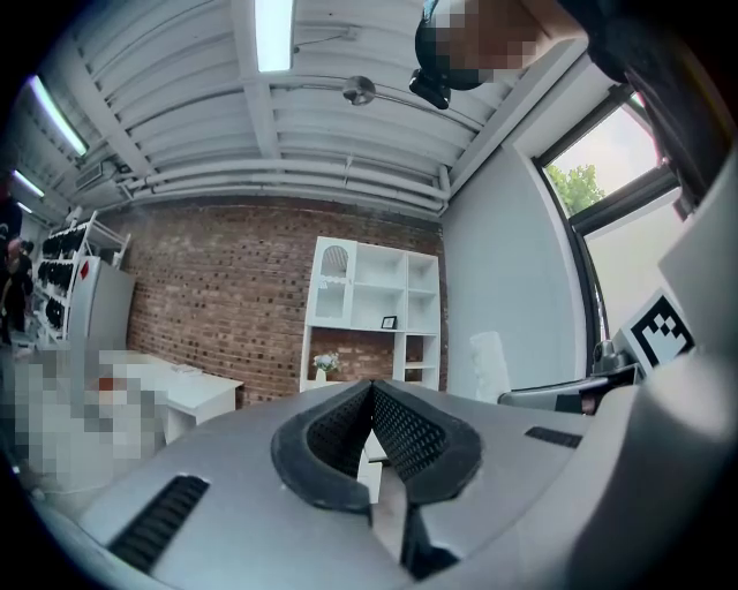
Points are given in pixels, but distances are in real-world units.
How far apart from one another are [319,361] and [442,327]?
1.178 meters

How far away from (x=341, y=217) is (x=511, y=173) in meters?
1.576

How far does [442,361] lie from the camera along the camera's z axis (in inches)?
61.23

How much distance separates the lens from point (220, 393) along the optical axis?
83.5 centimetres

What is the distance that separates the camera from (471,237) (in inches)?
57.66

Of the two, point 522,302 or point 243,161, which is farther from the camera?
point 243,161

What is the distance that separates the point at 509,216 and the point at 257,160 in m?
2.096

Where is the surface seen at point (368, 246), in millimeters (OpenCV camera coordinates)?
(-13, -367, 1310)

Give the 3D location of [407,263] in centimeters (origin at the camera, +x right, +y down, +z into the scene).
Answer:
(29.7, -24.0, 135.0)

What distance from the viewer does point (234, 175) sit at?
121.3 cm

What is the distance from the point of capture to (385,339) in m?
1.494

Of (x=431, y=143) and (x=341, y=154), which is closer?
(x=431, y=143)

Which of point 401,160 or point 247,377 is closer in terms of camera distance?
point 247,377

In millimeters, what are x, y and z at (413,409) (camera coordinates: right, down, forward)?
(20, 53, 70)

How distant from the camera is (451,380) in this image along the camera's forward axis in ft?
4.875

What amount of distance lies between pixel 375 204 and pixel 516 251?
1.408 m

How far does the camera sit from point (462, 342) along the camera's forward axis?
1439 mm

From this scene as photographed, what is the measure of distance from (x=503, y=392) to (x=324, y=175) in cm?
194.3

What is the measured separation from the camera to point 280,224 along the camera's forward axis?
150.6 centimetres

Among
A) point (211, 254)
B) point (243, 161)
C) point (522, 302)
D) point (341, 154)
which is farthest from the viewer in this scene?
point (341, 154)

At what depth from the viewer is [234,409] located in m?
0.981

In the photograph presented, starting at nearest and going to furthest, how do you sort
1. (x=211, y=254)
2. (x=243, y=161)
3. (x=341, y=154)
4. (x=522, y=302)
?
(x=522, y=302), (x=243, y=161), (x=211, y=254), (x=341, y=154)

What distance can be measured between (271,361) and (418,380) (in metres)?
1.250
